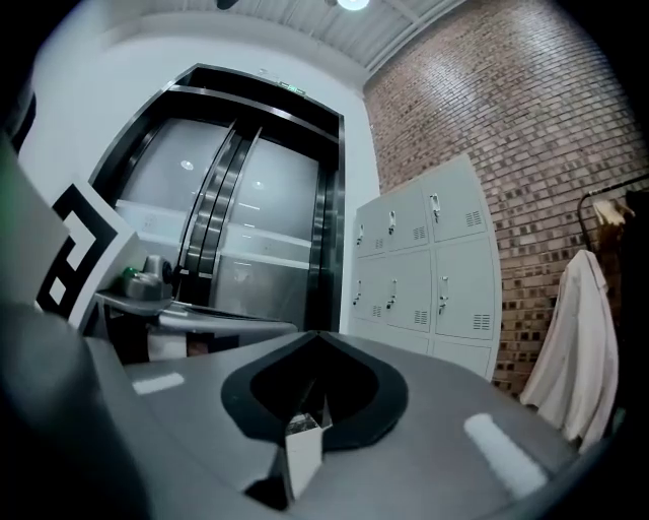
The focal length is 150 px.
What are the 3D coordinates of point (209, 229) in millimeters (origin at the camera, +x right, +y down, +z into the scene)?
(-778, -192, 894)

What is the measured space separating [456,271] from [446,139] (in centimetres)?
128.3

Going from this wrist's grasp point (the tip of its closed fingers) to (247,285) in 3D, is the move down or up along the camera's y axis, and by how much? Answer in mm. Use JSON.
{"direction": "down", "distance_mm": 146}

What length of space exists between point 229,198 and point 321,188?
33.78 inches

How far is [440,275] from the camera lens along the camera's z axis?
626mm

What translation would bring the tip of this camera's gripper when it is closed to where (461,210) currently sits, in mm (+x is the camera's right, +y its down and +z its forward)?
(667, -274, 460)

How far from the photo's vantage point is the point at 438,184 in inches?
26.82

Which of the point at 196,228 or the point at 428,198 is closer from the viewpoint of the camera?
the point at 428,198

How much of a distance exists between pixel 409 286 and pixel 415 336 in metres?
0.27

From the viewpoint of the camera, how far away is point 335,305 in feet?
3.47

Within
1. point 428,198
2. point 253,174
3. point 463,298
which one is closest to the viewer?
point 463,298

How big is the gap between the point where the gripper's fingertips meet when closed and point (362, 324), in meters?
1.02

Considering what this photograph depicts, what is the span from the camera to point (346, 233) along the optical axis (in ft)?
4.02

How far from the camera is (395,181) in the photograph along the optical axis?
1.44 m

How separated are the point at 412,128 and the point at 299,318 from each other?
226.3 cm

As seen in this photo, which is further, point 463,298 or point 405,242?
point 405,242

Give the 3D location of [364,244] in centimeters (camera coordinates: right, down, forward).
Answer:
(31.1, -9.8, 113.5)

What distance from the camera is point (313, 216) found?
135.1 centimetres

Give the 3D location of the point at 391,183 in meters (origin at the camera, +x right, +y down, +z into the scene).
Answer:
(0.740, -0.800, 1.484)

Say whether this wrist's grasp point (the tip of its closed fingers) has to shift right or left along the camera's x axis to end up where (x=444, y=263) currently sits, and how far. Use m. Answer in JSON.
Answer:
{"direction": "right", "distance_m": 0.584}

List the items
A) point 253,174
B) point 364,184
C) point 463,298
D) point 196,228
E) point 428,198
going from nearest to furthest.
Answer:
point 463,298 → point 428,198 → point 196,228 → point 253,174 → point 364,184

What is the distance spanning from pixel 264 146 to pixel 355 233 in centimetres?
117.8

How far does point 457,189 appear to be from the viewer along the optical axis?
0.59m

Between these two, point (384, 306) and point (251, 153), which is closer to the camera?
point (384, 306)

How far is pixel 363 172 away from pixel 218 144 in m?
1.43

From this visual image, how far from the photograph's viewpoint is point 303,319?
3.756 ft

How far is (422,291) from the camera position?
0.69 metres
